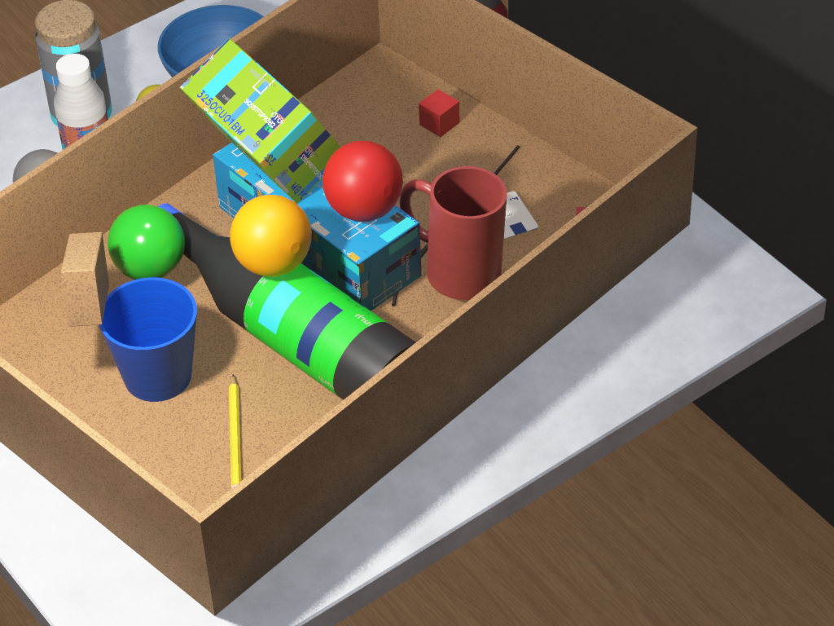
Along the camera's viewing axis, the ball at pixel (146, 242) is 2.00 meters out.
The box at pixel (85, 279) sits 1.90 meters from the camera.
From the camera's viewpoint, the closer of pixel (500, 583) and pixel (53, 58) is pixel (53, 58).
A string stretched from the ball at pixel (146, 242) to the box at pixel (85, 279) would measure 0.12 meters.
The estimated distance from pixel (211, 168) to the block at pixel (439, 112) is 0.22 meters.
